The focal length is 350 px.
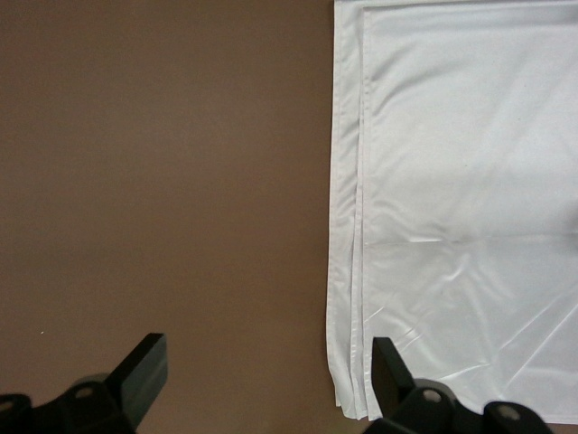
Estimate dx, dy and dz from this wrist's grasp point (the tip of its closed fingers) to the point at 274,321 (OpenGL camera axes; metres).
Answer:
(-0.021, -0.113, -0.448)

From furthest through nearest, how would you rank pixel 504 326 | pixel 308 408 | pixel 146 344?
pixel 308 408, pixel 504 326, pixel 146 344

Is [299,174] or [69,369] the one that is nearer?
[299,174]

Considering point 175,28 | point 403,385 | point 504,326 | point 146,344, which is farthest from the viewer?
point 504,326

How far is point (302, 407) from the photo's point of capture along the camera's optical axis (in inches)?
25.34

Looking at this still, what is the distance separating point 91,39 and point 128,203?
0.845ft

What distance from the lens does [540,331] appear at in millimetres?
599

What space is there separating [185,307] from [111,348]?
165 millimetres

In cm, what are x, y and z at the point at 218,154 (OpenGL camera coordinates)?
(-11.8, 10.7, -56.0)

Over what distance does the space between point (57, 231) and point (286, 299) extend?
410 millimetres

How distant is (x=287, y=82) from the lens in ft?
1.75

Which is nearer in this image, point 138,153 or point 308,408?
point 138,153

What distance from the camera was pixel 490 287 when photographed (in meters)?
0.58

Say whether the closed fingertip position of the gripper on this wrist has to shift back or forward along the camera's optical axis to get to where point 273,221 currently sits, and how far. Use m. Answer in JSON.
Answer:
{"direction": "forward", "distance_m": 0.414}

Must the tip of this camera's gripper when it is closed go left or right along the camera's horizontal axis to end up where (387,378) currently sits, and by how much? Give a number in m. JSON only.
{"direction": "right", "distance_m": 0.044}

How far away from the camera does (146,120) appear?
1.818ft

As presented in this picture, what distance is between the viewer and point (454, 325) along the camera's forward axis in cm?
60.1

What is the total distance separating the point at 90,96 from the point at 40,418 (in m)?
0.57

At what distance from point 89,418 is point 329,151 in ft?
1.64

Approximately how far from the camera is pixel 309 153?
55.4cm

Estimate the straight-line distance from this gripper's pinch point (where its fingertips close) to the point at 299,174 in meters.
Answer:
0.42

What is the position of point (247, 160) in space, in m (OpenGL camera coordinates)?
(-0.070, 0.096, -0.560)

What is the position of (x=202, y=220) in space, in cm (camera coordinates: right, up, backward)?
(-14.8, 0.1, -58.2)

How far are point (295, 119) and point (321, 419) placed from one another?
0.54 m

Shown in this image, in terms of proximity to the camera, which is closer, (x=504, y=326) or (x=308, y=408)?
(x=504, y=326)

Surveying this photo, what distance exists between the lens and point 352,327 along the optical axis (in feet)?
1.99

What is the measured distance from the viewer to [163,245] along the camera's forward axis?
0.59 m
